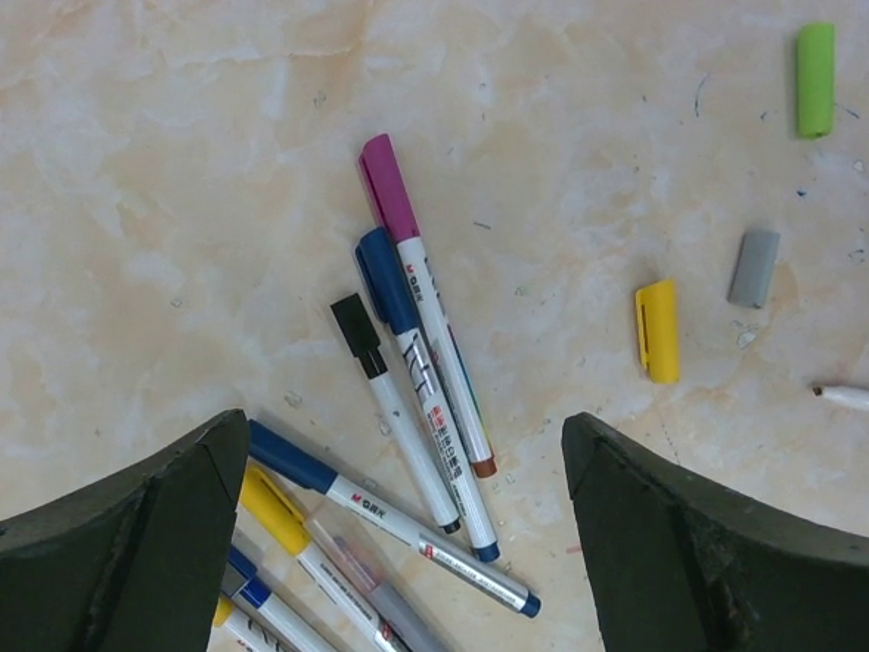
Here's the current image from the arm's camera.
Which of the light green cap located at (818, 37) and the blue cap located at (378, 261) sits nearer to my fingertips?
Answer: blue cap
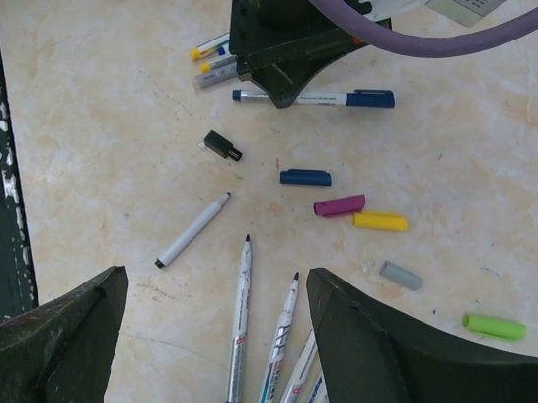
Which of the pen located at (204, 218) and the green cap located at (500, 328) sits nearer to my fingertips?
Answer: pen
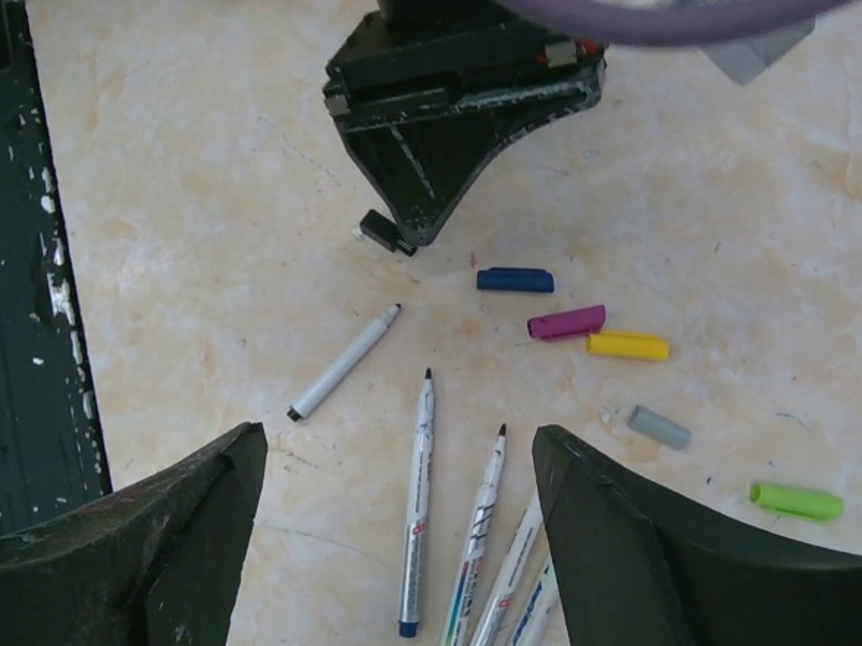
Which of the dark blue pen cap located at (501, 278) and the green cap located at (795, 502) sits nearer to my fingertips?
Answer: dark blue pen cap
